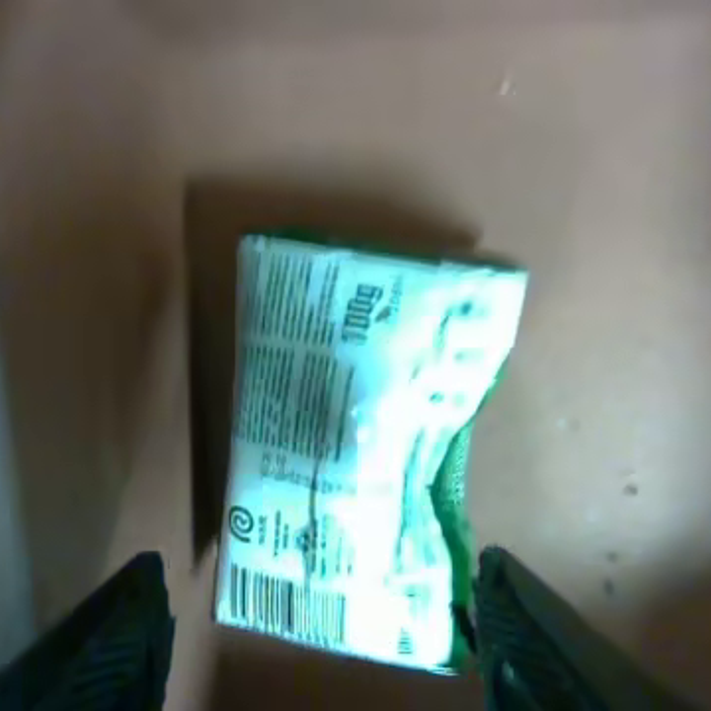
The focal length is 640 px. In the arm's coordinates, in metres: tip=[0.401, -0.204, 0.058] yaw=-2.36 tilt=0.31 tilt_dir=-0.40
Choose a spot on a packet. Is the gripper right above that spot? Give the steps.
Packet: at (356, 465)
Going straight down, the gripper lands at: (341, 503)
Offset right in the image ≈ 0.003 m
Offset up in the image ≈ 0.008 m
Image right, in the arm's axes = (cos(yaw), sin(yaw)) = (cos(-2.36), sin(-2.36)) = (-0.710, -0.704)
Image up, in the arm's axes = (-sin(yaw), cos(yaw)) = (0.704, -0.710)
Move = offset right * image right + offset up * image up = 0.003 * (-0.710, -0.704) + 0.008 * (0.704, -0.710) = (0.004, -0.008) m
Target = tip + move = (0.401, -0.204) + (0.004, -0.008) = (0.405, -0.212) m
Length of the move = sqrt(0.004^2 + (-0.008)^2) = 0.009 m
Lined up (within 0.02 m)? 0.009 < 0.02, so yes
